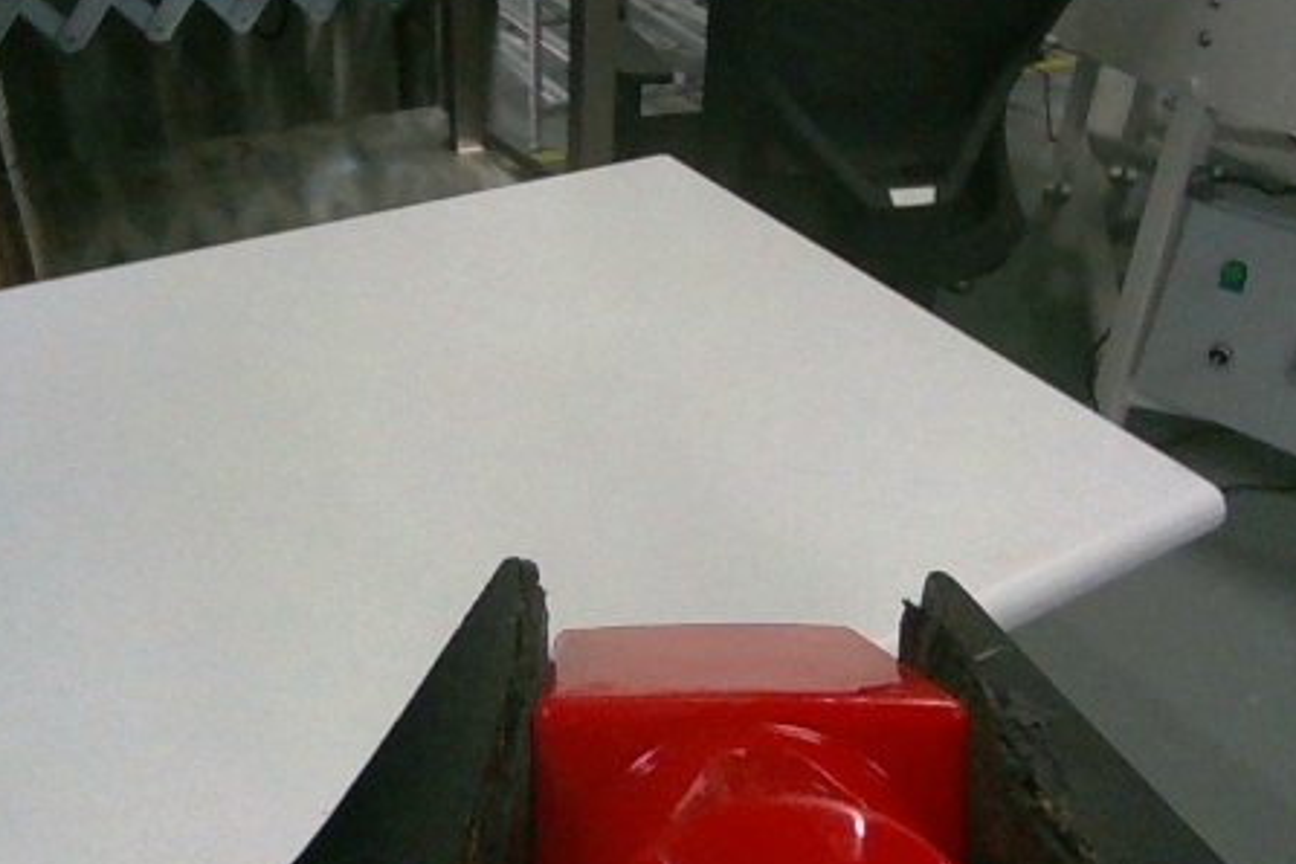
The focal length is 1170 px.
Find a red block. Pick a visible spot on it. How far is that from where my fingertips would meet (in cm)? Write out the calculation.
Where the fingertips would meet: pixel (709, 619), depth ≈ 10.1 cm
Red block: pixel (761, 795), depth ≈ 7.2 cm
Ahead = object depth - fingertip depth = 7.2 - 10.1 = -2.9 cm
Right of the fingertips ≈ 0.1 cm
Down from the fingertips ≈ 0.4 cm
Distance = sqrt(ahead^2 + right^2 + down^2) = sqrt((-2.9)^2 + 0.1^2 + 0.4^2) = 2.9 cm
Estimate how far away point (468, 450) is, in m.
0.577
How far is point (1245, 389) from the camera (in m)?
1.621
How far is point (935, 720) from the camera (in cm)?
8.3
